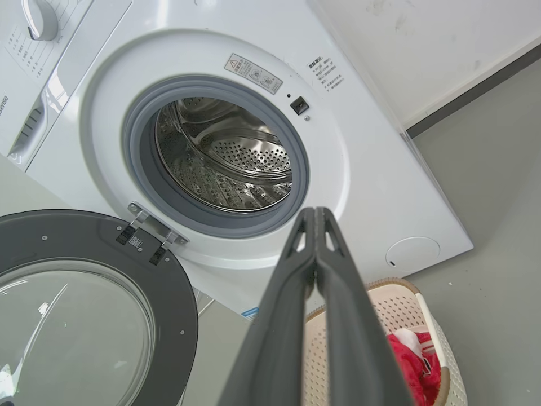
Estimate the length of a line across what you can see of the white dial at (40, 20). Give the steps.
Actual size ≈ 4.1 cm
Opposite edges: (26, 20), (57, 20)
Size in the image = 57 − 26 = 31 px
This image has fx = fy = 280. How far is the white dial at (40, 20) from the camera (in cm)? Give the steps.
Distance = focal length × actual size / size in the image = 280 × 4.1 / 31 = 37.0 cm
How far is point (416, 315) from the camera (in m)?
0.55
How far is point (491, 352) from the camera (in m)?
0.48
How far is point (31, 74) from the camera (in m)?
0.42
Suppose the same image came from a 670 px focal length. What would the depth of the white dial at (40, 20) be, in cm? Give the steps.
Distance = focal length × actual size / size in the image = 670 × 4.1 / 31 = 88.6 cm
